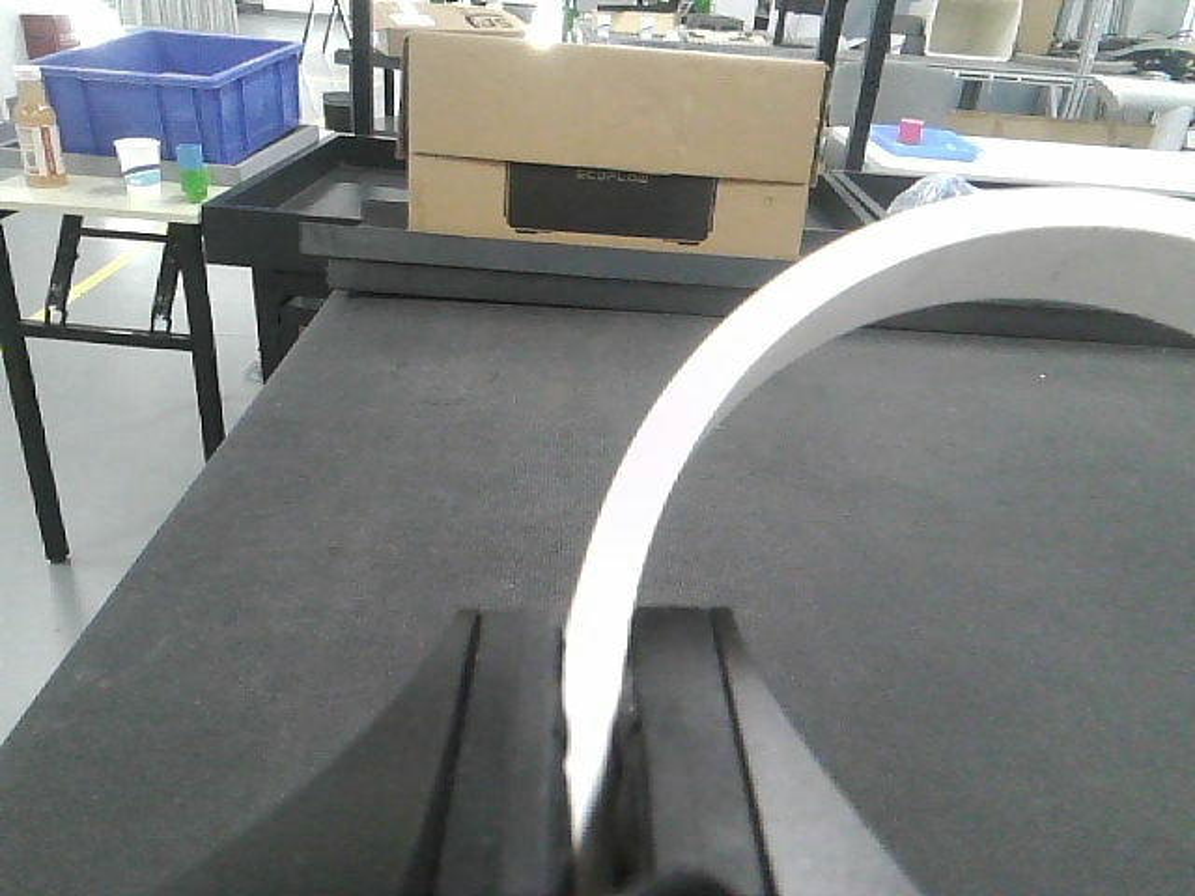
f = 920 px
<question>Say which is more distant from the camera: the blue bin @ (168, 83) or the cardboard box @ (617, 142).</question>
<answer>The blue bin</answer>
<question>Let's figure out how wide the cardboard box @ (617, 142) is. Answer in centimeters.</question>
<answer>21.7 cm</answer>
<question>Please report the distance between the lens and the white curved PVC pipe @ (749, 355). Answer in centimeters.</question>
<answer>13.3 cm</answer>
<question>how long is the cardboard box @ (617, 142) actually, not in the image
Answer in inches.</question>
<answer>17.9 in</answer>
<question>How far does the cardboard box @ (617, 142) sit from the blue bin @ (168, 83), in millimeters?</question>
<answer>927 mm</answer>
